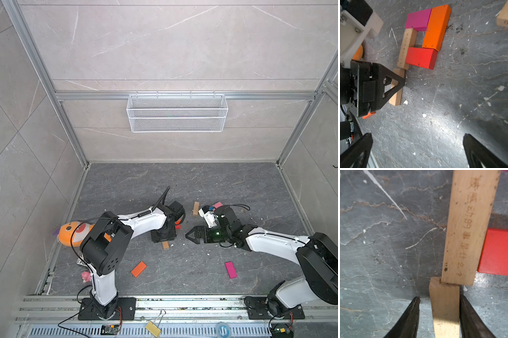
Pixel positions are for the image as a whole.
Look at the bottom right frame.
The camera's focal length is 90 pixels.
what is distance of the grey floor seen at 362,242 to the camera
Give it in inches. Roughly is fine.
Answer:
About 4in from the camera.
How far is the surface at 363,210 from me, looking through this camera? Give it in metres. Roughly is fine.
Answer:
Its depth is about 0.08m.
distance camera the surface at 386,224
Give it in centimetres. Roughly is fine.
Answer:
I'd estimate 8cm.
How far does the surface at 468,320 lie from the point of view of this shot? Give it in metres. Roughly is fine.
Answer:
0.06m, roughly.
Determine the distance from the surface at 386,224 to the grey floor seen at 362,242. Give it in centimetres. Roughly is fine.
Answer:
Close to 3cm.
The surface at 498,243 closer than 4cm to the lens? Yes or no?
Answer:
No
